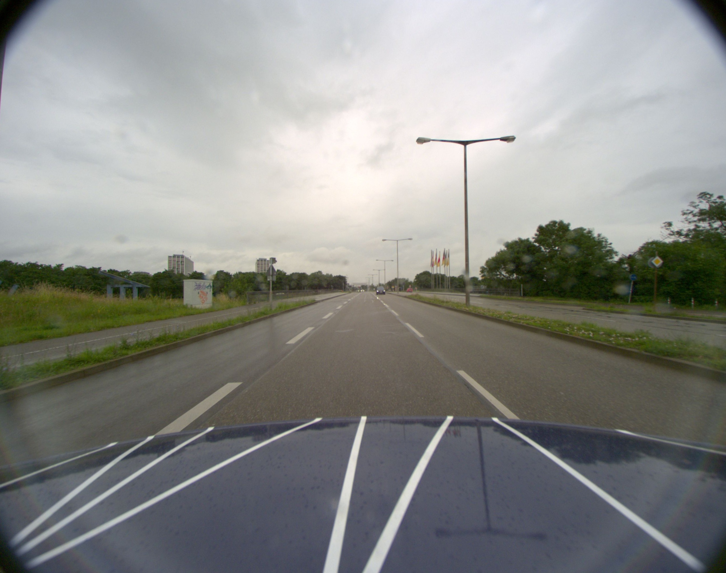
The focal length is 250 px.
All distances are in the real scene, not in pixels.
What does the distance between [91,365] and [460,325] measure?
36.1 feet

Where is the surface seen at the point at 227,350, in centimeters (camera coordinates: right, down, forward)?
(-388, 174, 719)

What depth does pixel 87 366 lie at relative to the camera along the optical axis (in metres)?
5.45

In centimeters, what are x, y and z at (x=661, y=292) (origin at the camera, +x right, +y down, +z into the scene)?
(2708, 31, 2327)

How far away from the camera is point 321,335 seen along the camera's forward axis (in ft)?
29.8

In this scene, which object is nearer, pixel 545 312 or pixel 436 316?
pixel 436 316

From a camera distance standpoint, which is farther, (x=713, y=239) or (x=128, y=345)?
(x=713, y=239)

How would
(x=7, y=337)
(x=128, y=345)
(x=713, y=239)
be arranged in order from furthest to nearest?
1. (x=713, y=239)
2. (x=7, y=337)
3. (x=128, y=345)

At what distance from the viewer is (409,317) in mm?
12880

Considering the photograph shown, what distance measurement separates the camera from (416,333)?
28.8 ft

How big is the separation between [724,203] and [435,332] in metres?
44.4

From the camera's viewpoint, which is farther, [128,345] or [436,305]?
[436,305]

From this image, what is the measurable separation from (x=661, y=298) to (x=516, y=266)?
1363cm

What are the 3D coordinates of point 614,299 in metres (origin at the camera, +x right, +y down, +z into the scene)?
(25.52, 1.07, 26.01)

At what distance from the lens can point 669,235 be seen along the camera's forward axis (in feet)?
105

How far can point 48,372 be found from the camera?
4.85 meters

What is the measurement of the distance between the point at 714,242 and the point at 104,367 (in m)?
46.2

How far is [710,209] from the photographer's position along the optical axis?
3038 centimetres

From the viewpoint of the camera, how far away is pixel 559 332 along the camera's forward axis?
7255 millimetres

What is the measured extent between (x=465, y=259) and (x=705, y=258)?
22.7m

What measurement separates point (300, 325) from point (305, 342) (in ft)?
12.6

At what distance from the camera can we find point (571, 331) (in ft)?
23.4

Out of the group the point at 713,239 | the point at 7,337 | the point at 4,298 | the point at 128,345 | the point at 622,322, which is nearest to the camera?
the point at 128,345
